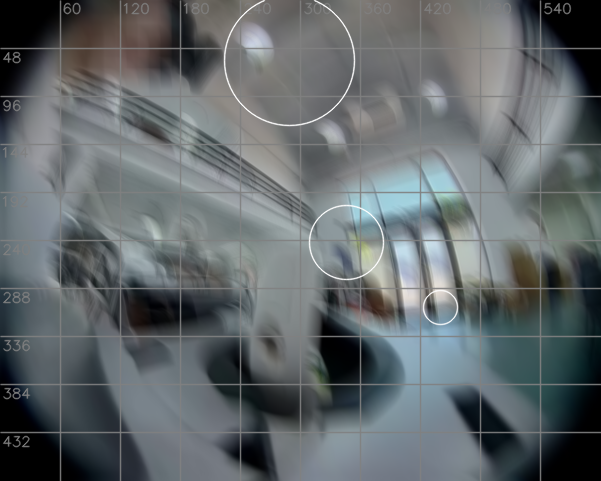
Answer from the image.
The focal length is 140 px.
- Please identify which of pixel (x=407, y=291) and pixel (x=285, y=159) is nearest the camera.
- Pixel (x=407, y=291).
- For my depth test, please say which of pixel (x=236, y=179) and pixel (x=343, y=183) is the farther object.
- Pixel (x=343, y=183).
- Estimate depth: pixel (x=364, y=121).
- 3.22 m.
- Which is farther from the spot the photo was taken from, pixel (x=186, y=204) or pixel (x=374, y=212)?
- Pixel (x=374, y=212).
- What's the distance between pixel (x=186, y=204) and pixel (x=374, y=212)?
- 5.07 m.
